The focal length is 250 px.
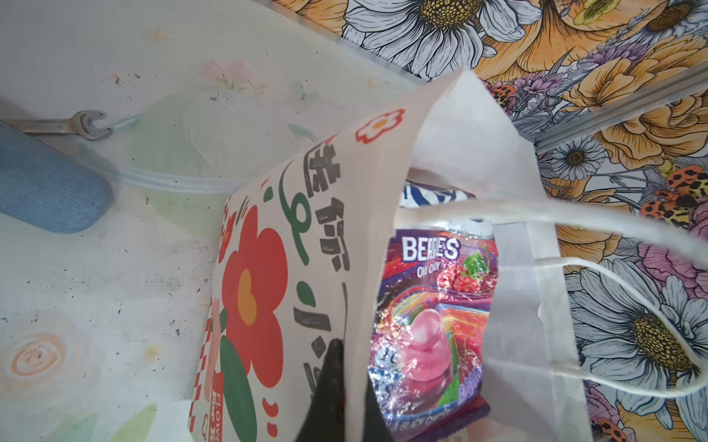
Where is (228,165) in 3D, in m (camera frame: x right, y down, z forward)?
(-0.150, -0.057, 0.321)

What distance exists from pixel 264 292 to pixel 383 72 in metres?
0.491

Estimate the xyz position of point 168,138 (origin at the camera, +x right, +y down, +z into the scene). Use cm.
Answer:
(-21.0, -8.2, 29.6)

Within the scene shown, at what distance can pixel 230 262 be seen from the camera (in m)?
0.190

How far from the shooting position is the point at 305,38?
1.401ft

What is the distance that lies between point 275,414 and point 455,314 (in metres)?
0.106

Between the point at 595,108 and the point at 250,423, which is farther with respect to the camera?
the point at 595,108

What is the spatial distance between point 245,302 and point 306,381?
0.227 ft

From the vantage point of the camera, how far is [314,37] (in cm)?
43.7

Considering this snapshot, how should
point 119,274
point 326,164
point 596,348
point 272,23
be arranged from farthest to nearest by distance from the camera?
point 596,348, point 272,23, point 119,274, point 326,164

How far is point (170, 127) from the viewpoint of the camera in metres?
0.299

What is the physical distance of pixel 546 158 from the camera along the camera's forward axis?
0.787m

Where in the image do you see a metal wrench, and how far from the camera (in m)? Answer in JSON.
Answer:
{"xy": [76, 124], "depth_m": 0.258}

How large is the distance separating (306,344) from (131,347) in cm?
24.8

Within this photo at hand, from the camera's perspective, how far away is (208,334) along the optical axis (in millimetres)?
252

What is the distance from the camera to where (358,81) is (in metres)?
0.461

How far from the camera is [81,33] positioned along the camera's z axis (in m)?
0.279

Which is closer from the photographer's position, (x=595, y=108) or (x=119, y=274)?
(x=119, y=274)
